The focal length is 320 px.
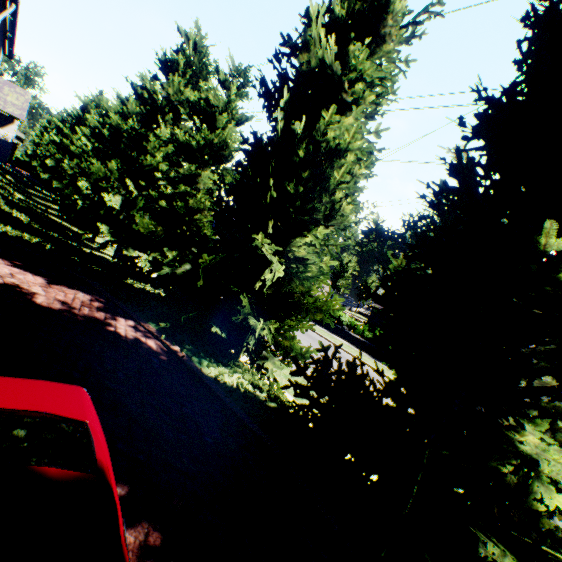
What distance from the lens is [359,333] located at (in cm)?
2585

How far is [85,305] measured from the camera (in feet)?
21.0

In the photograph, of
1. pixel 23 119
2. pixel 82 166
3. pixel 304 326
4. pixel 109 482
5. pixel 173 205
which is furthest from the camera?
pixel 23 119

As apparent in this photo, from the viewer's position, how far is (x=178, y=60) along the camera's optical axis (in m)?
15.1

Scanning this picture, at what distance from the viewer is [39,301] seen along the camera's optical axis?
5674 mm

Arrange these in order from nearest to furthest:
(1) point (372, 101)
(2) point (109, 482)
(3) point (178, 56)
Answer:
(2) point (109, 482)
(1) point (372, 101)
(3) point (178, 56)

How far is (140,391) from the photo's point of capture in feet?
15.6

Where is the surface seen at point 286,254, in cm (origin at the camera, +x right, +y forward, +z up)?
(12, 764, 61)

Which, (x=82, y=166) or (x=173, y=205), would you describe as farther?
(x=82, y=166)

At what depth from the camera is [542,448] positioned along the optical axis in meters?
3.00

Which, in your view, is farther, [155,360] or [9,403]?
[155,360]

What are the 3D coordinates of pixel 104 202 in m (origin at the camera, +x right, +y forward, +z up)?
(-8.71, 15.74, 3.82)

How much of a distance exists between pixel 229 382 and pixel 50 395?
163 inches

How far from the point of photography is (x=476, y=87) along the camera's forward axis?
5.13m

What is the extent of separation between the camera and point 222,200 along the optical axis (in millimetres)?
8830

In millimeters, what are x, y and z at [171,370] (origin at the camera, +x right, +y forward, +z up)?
(-1998, 5729, -1643)

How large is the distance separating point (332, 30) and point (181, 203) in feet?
22.8

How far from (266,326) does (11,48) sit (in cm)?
1975

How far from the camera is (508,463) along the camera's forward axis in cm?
342

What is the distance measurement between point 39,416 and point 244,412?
3872 millimetres

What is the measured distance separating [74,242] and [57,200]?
11.7m

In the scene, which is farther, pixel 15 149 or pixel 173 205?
pixel 15 149

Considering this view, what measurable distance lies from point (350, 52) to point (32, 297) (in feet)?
27.6
